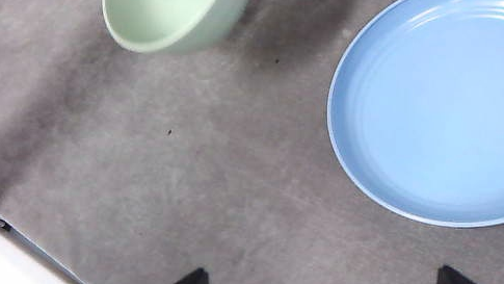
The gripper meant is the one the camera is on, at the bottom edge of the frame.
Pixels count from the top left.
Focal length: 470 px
How far away from the fingertips is the blue plate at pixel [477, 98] (millimeters)?

Approx. 266mm

tcp to the green bowl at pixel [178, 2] along the approach axis, how far
In millimeters, please.

Approx. 320mm

How far do I shift left or right to line up with the green bowl (millimeters)?

Left: 122mm

